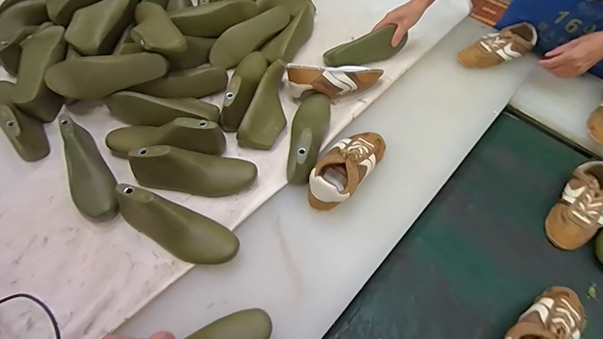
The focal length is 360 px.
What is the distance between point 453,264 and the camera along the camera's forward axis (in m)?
0.688

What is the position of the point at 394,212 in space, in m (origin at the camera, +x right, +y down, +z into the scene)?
(0.181, 0.083, 0.692)

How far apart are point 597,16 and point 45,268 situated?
124.5cm

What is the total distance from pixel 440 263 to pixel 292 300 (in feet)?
0.989

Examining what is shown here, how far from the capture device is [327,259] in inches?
25.09

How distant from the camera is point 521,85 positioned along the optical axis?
36.34 inches

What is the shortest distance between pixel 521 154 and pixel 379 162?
0.373 meters

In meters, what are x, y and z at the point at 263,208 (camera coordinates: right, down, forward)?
(-0.073, 0.075, 0.673)

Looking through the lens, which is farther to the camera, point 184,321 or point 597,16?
point 597,16

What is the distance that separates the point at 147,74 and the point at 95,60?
9.7 cm

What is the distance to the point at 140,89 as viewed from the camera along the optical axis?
738mm

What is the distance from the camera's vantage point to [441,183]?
74.3 cm

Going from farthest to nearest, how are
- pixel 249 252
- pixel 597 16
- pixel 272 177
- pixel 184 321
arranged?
1. pixel 597 16
2. pixel 272 177
3. pixel 249 252
4. pixel 184 321

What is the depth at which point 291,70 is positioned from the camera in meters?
0.785

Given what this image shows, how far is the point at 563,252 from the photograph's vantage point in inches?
27.99

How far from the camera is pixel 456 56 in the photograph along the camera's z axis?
96.2 cm

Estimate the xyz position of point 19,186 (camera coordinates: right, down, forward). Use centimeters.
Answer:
(-54.1, 3.2, 68.1)

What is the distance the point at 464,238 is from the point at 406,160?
0.637 ft

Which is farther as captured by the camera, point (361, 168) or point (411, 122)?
point (411, 122)

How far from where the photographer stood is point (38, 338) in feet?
1.747

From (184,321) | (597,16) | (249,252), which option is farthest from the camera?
(597,16)

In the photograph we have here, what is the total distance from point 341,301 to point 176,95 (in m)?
0.546

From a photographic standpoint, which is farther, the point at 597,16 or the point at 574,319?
the point at 597,16
